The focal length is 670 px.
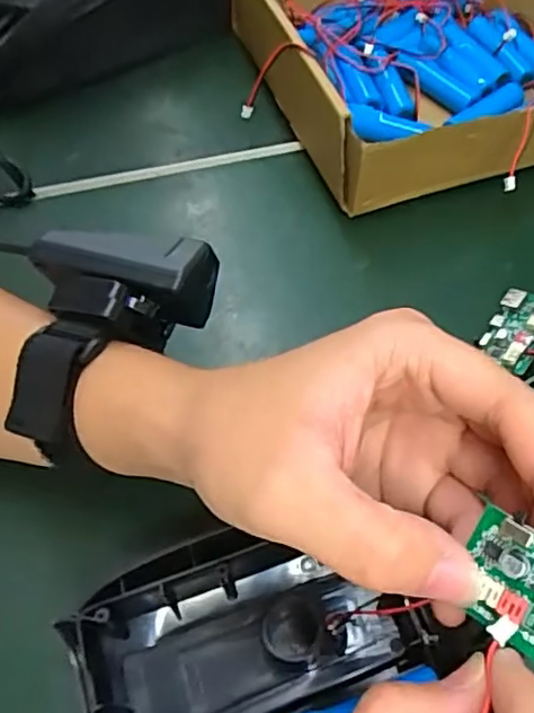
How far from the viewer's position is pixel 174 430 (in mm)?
223

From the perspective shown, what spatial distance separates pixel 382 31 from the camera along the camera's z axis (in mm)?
472

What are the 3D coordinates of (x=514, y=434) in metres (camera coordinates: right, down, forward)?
(0.068, 0.021, 0.177)

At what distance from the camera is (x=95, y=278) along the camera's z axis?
270 mm

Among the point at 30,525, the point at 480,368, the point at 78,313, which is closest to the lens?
the point at 480,368

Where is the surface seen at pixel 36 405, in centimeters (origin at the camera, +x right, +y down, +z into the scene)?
(-8.1, 1.7, 25.4)

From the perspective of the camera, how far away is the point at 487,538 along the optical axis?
0.597 feet

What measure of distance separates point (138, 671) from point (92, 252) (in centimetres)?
16.4

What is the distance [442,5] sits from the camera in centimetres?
46.7

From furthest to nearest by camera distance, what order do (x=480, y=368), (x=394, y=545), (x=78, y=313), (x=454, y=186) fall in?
(x=454, y=186), (x=78, y=313), (x=480, y=368), (x=394, y=545)

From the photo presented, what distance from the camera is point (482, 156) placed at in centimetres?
38.3

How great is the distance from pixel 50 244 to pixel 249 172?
0.188 m

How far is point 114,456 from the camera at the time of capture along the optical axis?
0.253 m

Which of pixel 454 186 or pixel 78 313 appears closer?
pixel 78 313

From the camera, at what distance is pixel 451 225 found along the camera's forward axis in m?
0.416

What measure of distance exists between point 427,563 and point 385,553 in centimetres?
1.3

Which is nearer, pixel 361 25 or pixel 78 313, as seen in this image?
pixel 78 313

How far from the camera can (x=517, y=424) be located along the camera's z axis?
6.95 inches

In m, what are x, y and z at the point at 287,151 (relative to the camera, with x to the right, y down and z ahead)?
(0.016, -0.136, 0.444)

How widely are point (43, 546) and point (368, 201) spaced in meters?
0.248

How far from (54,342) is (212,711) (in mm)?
149

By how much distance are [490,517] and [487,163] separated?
10.74 inches

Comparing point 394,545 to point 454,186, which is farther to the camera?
point 454,186
